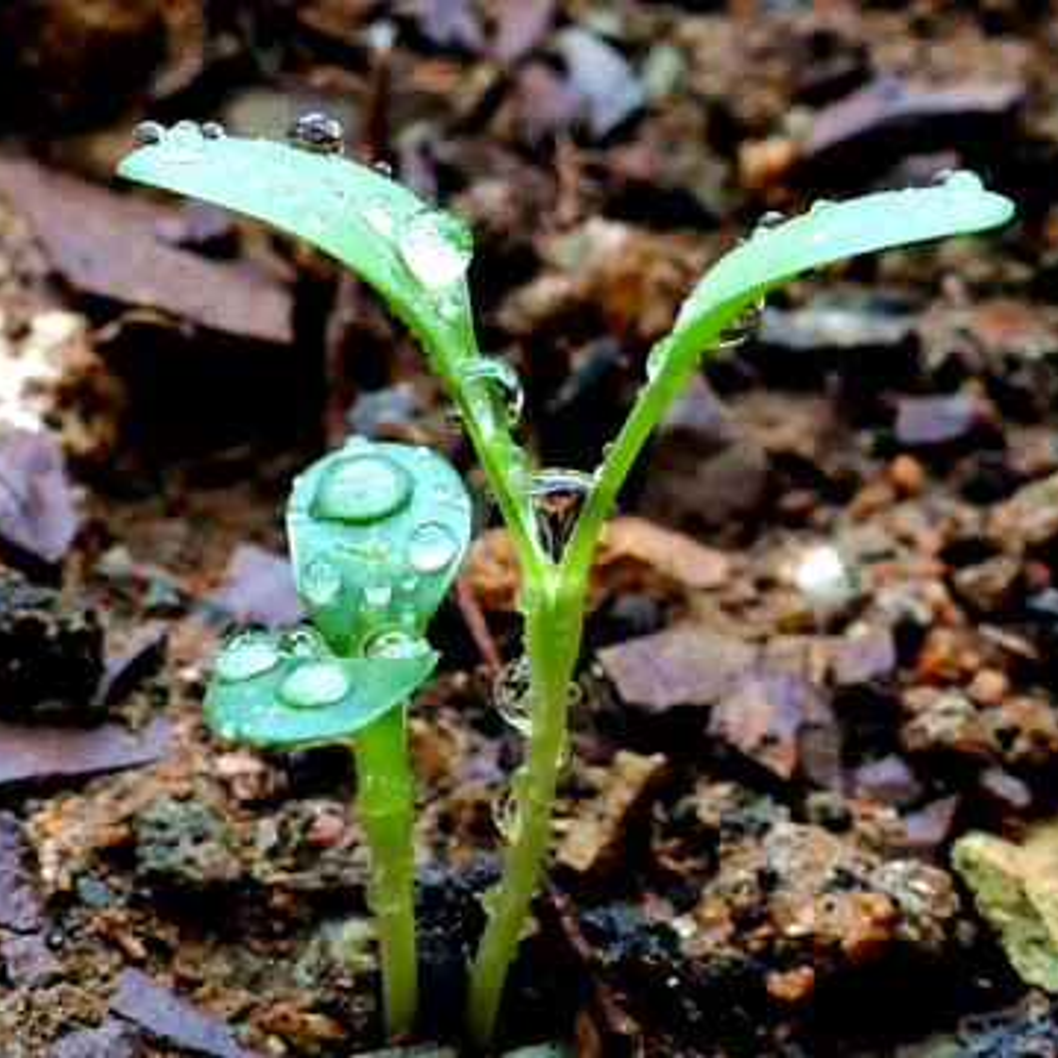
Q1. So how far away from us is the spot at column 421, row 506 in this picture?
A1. The spot at column 421, row 506 sits about 6.9 cm away.

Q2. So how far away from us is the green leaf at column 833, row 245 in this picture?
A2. The green leaf at column 833, row 245 sits about 6.2 cm away.

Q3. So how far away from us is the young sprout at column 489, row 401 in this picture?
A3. The young sprout at column 489, row 401 sits about 6.9 cm away.

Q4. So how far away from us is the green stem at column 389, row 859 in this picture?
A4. The green stem at column 389, row 859 sits about 7.0 cm away.

